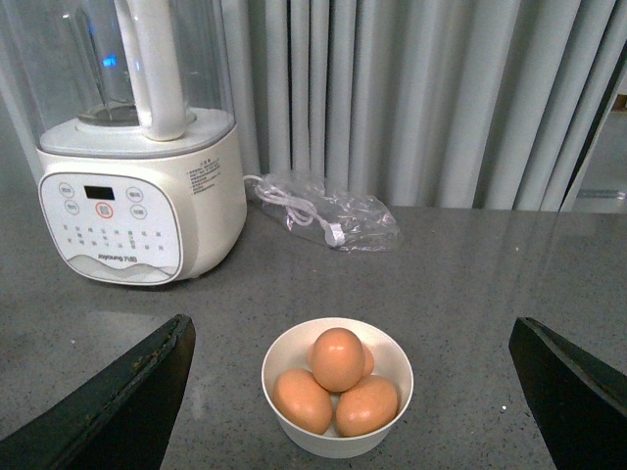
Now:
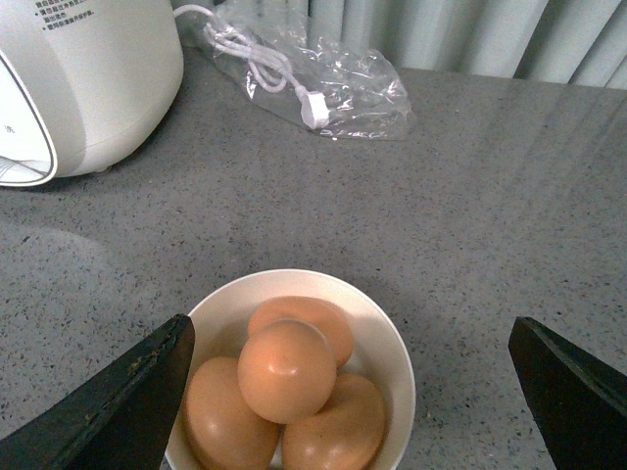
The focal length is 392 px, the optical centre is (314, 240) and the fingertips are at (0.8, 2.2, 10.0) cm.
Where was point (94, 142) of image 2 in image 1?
[200, 256]
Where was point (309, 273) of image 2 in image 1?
[344, 320]
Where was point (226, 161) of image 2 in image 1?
[277, 268]
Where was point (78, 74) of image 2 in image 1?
[202, 218]
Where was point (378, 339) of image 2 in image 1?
[390, 356]
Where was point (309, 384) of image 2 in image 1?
[351, 358]
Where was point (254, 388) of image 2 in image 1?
[319, 364]
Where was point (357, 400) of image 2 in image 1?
[379, 382]
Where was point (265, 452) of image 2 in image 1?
[326, 413]
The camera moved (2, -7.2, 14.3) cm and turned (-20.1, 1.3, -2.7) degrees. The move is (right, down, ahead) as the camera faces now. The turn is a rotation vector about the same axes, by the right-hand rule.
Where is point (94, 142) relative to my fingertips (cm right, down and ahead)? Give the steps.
Match in image 1: (200, 256)
Lens distortion: small
Corrected for the turn = (200, 256) rotated by (20.1, -1.3, 2.7) degrees = (187, 108)
Disparity in x = 187 - 94 = 93 px
Pixels from centre = 187 - 314 = -127 px
Depth = (focal length × move right - pixels from centre × move ahead) / disparity = (392 × 2 - (-127) × 14.3) / 93 = (784 - (-1816.1)) / 93 = 2600.1 / 93 = 28.0 cm
Right of the camera ≈ -15.9 cm
Down from the camera ≈ -7.1 cm
From the fingertips = (right, down, depth) - fingertips = (-15.9, -7.1, 28.0) - (0.8, 2.2, 10.0) = (-16.7, -9.3, 18.0) cm
If I closed now, would that point be between the fingertips? no
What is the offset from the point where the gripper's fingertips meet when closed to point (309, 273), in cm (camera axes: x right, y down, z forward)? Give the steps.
Match in image 1: (344, 320)
Lens distortion: small
Corrected for the turn = (344, 320) rotated by (20.1, -1.3, 2.7) degrees = (334, 182)
Disparity in y = 182 - 273 = -91 px
Pixels from centre = 182 - 240 = -58 px
Depth = (focal length × move down - pixels from centre × move ahead) / disparity = (392 × (-7.2) - (-58) × 14.3) / (-91) = (-2822.4 - (-829.4)) / (-91) = -1993 / (-91) = 21.9 cm
Right of the camera = (x - centre x) × depth / focal length = (309 - 314) × 21.9 / 392 = -0.3 cm
Down from the camera = (y - centre y) × depth / focal length = (273 - 240) × 21.9 / 392 = 1.8 cm
From the fingertips = (right, down, depth) - fingertips = (-0.3, 1.8, 21.9) - (0.8, 2.2, 10.0) = (-1.1, -0.4, 11.9) cm
If I closed now, would that point be between the fingertips? no
